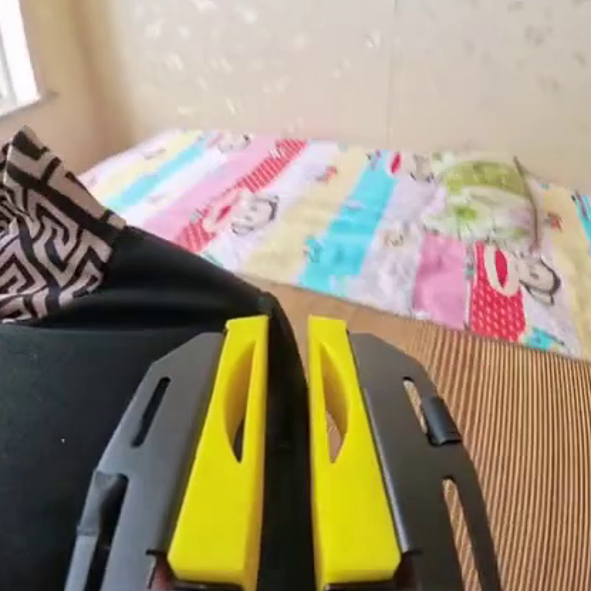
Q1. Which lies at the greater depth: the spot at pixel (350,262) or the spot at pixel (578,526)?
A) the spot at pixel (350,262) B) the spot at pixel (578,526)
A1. A

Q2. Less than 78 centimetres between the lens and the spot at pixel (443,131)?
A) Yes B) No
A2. B

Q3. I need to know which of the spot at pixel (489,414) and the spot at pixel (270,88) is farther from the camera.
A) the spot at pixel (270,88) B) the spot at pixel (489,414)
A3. A

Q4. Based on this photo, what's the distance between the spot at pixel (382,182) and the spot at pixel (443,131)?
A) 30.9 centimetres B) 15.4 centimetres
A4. A

